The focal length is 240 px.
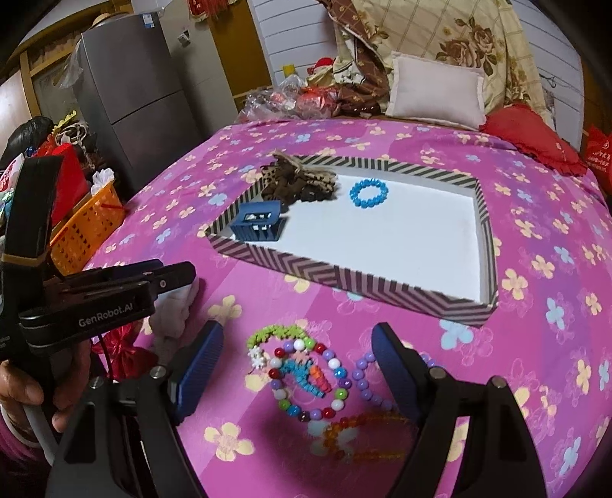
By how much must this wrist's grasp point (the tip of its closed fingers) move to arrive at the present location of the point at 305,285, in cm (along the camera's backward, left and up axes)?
(-11.5, -0.9, 1.2)

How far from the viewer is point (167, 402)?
65 millimetres

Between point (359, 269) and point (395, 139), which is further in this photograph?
point (395, 139)

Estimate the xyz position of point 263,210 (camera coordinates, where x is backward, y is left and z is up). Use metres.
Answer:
(-0.310, 0.043, 0.069)

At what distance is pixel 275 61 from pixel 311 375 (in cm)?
147.2

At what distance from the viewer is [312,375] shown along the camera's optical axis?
0.558ft

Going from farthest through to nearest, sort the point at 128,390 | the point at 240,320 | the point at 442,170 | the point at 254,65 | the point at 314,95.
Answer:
the point at 254,65 → the point at 314,95 → the point at 442,170 → the point at 240,320 → the point at 128,390

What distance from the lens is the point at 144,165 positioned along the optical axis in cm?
107.3

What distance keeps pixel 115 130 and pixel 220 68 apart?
813mm

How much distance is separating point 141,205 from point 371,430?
71.8 cm

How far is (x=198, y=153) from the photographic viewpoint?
0.718 m

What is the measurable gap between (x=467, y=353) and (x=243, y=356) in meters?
0.204

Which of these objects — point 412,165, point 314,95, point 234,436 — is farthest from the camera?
point 314,95

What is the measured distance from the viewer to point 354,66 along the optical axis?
726mm

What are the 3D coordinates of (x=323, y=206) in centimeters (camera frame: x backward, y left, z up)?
(-33.1, -4.1, 8.1)

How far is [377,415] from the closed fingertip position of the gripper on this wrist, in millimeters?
99

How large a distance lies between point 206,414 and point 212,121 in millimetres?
1922

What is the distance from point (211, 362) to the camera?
0.098 m

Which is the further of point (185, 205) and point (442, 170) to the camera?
point (185, 205)

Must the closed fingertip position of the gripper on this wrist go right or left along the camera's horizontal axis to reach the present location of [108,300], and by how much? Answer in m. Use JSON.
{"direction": "left", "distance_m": 0.096}

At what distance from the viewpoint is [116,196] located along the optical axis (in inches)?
19.70

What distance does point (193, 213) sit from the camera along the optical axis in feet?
1.372

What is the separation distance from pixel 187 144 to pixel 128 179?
0.453m

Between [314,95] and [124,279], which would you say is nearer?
[124,279]

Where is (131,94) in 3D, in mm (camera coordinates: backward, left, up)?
(-811, 920, 944)

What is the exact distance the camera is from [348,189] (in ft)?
1.138

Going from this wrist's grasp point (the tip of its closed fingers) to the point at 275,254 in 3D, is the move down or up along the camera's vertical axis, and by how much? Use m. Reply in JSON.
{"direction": "up", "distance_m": 0.044}
